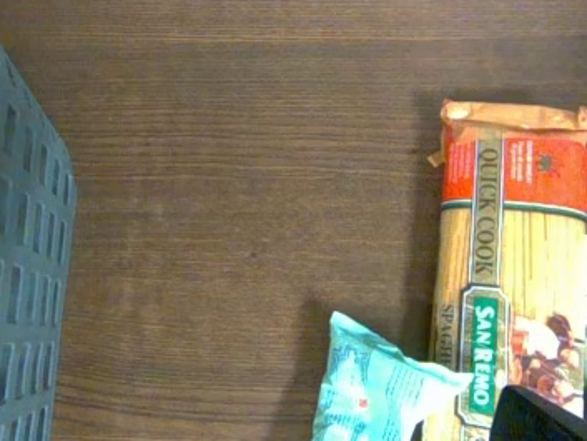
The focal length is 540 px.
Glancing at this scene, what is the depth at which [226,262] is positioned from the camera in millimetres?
363

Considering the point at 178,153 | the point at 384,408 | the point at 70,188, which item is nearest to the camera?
the point at 384,408

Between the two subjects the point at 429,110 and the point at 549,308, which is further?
the point at 429,110

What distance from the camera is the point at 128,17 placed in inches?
15.88

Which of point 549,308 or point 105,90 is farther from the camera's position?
point 105,90

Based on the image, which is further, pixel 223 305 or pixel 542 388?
pixel 223 305

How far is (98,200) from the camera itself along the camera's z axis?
1.212ft

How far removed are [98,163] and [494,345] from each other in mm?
283

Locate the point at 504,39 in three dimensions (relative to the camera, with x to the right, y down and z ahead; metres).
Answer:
(0.150, -0.130, 0.408)

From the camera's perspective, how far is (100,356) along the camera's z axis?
34.5 centimetres

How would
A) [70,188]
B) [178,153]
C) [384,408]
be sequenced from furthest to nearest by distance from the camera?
[178,153] > [70,188] > [384,408]

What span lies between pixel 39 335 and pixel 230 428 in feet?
0.435

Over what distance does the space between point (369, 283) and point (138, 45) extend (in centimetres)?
24.3

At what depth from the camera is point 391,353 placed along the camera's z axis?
1.044ft

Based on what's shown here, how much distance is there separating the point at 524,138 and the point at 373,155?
0.093 meters

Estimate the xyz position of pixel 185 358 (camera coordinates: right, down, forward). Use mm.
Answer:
(-72, 91, 348)

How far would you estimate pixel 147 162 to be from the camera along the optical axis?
37.7 cm

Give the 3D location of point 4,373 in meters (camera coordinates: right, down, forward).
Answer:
(-0.136, 0.072, 0.239)

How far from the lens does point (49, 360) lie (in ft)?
1.041

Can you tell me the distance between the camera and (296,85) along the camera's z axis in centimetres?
39.5

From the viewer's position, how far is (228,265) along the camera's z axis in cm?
36.3

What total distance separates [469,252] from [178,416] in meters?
0.209

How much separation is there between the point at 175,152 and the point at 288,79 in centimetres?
9.8
